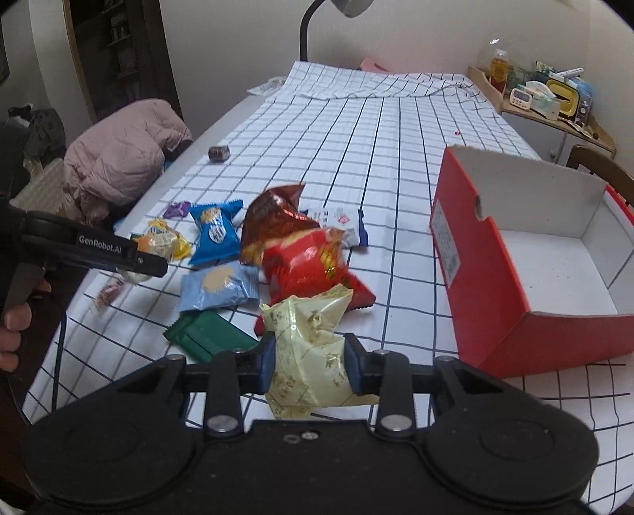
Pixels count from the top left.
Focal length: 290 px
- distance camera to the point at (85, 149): 77.9 centimeters.
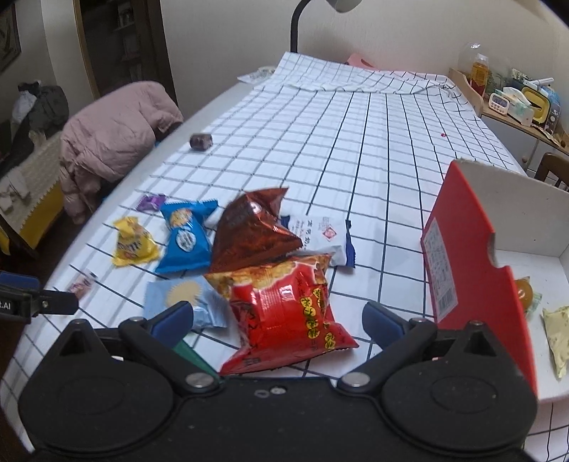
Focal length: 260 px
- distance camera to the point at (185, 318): 11.5 centimeters.
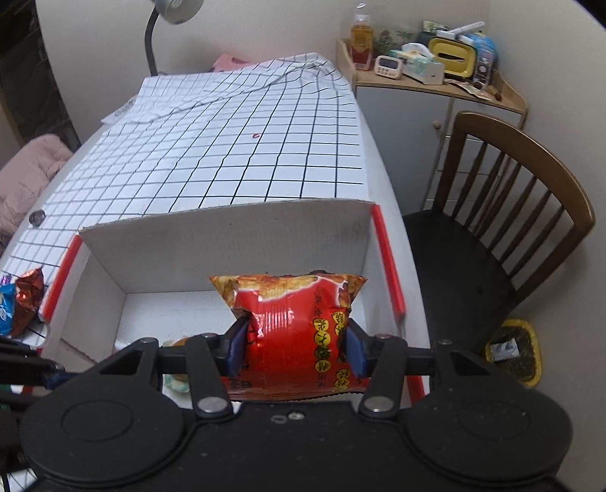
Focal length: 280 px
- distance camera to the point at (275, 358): 11.8 centimeters.
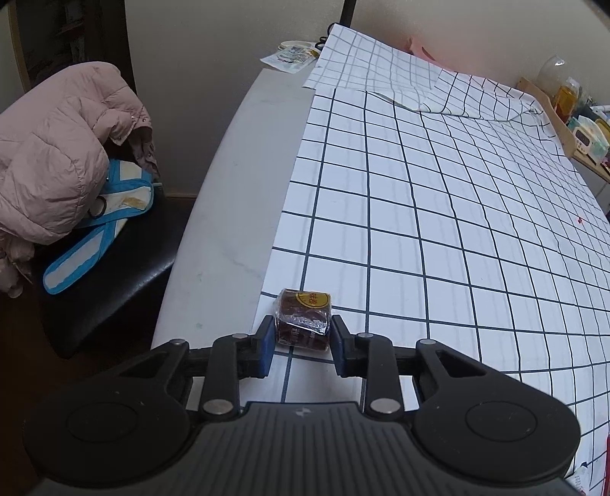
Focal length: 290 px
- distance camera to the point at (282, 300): 14.8 centimeters.
